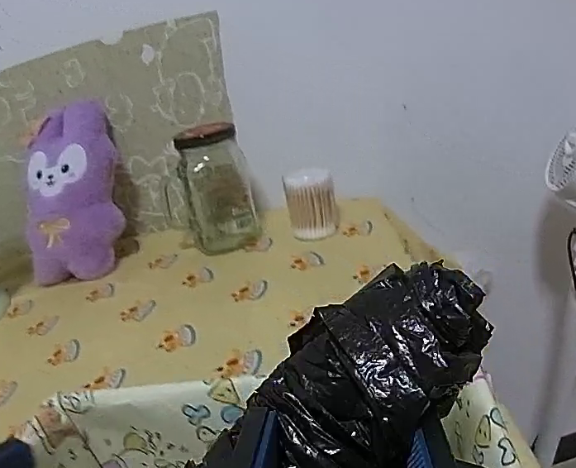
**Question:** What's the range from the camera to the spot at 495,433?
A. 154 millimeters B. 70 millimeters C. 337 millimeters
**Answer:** A. 154 millimeters

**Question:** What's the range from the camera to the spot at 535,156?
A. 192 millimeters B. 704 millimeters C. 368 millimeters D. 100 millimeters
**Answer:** B. 704 millimeters

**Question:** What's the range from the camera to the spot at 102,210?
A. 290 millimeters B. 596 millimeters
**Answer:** B. 596 millimeters

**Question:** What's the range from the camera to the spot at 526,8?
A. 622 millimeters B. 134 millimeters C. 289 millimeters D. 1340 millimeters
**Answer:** A. 622 millimeters

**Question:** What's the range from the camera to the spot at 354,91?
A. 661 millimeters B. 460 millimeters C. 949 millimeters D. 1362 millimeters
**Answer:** A. 661 millimeters

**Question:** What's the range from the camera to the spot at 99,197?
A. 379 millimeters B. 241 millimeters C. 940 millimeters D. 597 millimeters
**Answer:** D. 597 millimeters

